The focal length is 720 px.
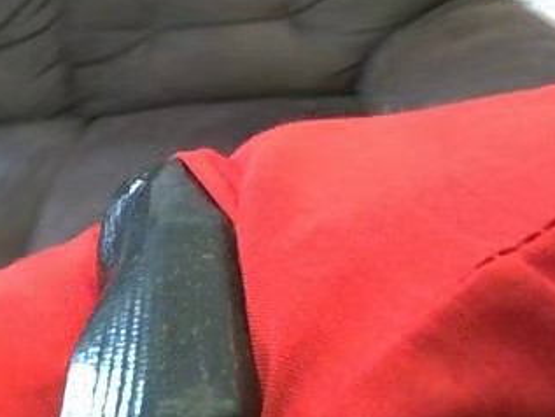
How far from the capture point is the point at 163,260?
0.213ft

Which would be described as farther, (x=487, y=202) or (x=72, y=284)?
(x=72, y=284)

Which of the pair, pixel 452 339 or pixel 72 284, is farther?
pixel 72 284

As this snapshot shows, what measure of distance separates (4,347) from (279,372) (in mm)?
42

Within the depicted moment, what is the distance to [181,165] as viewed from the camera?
0.089m

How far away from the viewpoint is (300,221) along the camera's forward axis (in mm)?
67

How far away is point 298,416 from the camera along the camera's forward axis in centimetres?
5.7

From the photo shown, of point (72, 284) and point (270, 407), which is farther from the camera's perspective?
point (72, 284)

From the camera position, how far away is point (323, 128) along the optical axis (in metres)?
0.084

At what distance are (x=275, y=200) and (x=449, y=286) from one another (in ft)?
0.065

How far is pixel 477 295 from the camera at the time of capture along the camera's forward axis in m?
0.058

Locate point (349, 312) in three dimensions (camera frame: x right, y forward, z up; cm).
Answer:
(0.6, 5.9, -0.8)

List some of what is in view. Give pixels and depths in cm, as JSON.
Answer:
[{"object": "red fabric", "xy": [492, 253], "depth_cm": 6.0}]

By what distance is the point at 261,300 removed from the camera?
6.2cm

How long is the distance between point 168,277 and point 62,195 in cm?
85.4

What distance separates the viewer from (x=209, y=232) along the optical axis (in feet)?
0.227

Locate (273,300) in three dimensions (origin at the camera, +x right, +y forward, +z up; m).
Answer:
(0.000, 0.062, -0.008)
